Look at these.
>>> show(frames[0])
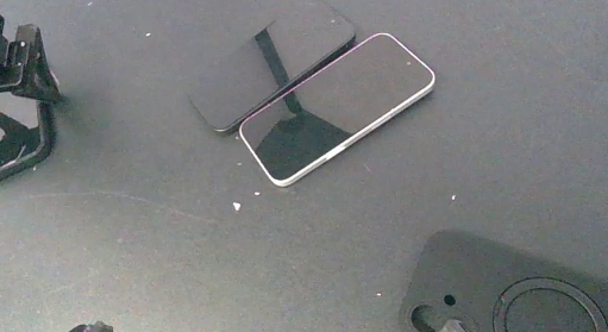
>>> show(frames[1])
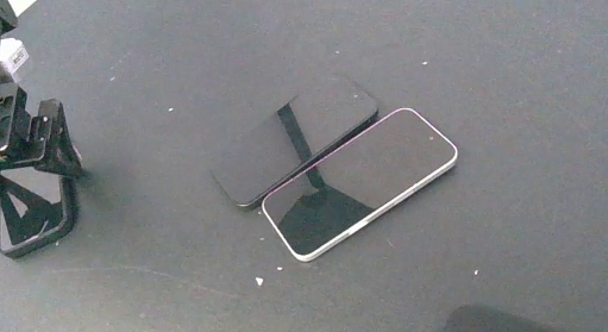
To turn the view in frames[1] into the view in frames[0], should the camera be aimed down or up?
down
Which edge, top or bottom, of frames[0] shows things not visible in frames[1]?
bottom
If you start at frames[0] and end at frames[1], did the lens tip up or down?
up
